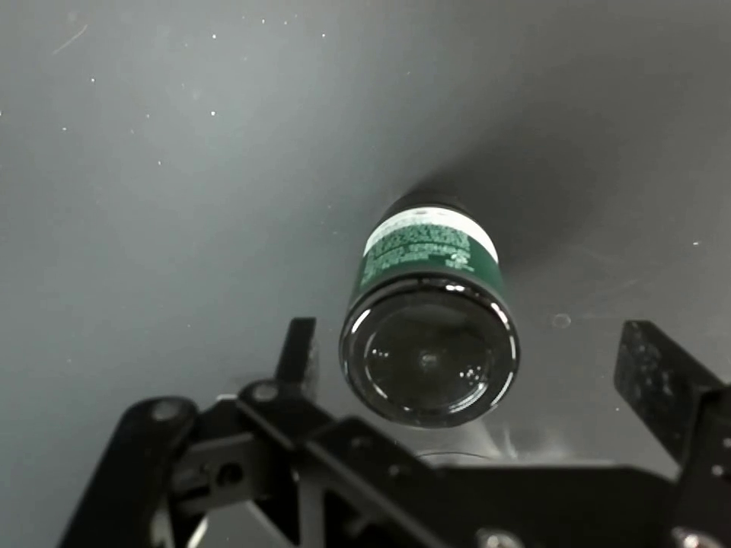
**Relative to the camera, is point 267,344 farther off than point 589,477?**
yes

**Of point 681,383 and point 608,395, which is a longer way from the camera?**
point 608,395

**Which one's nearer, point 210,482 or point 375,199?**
point 210,482

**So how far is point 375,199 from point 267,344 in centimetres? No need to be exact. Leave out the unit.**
12

